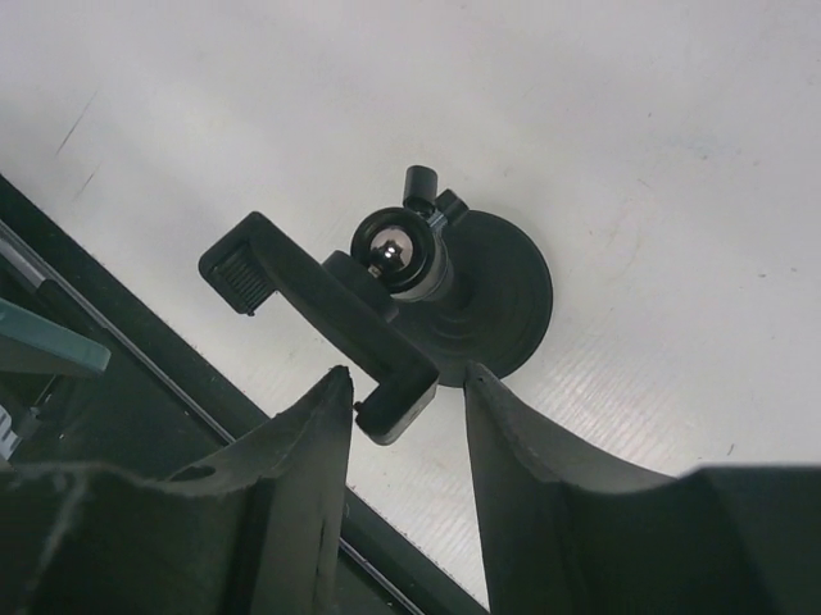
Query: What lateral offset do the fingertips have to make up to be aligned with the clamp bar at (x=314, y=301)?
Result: Left by 0.025 m
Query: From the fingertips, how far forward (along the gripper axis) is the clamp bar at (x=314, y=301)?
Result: Approximately 0.006 m
